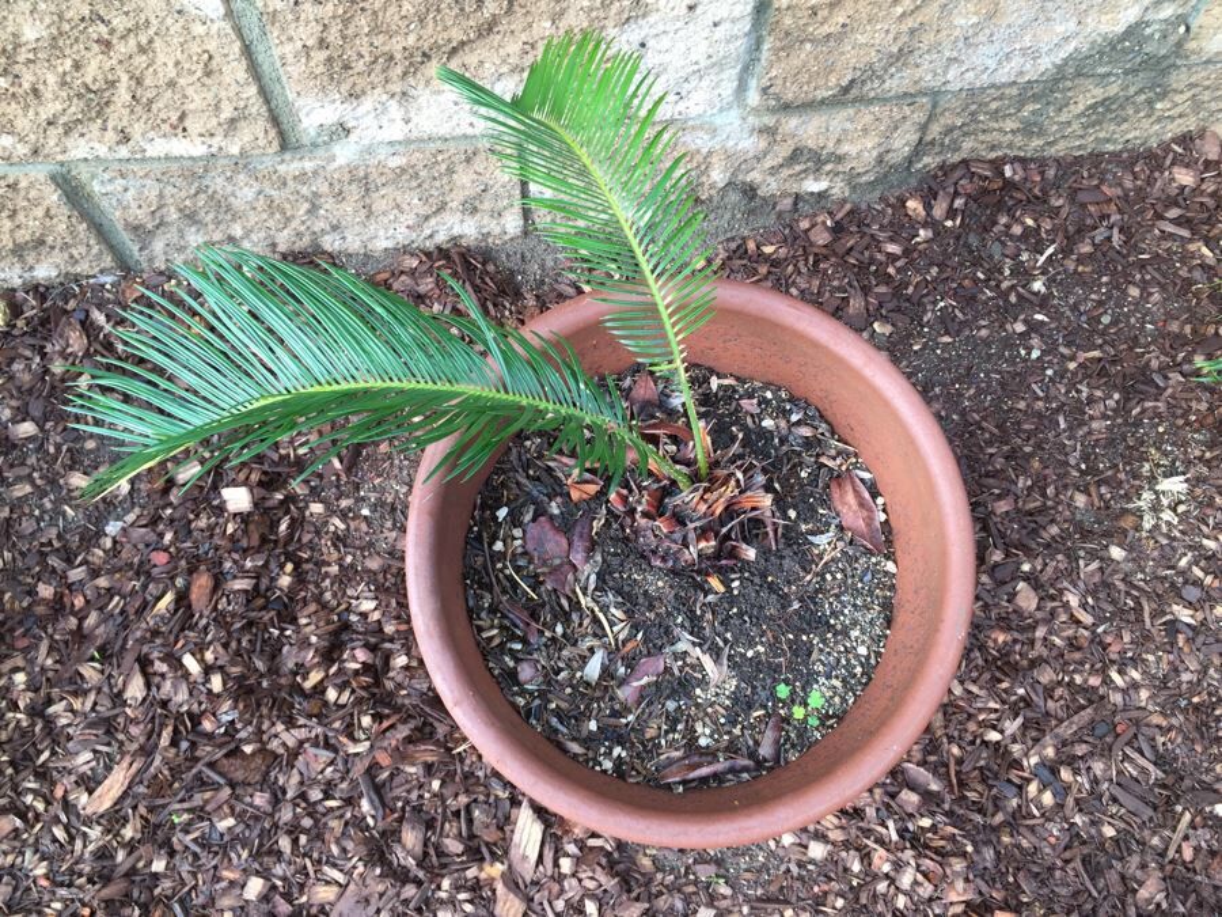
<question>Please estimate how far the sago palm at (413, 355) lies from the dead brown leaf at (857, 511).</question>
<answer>About 356 mm.</answer>
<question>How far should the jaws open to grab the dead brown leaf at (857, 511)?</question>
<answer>About 27 mm.</answer>
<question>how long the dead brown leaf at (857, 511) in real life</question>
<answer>About 63 mm.</answer>
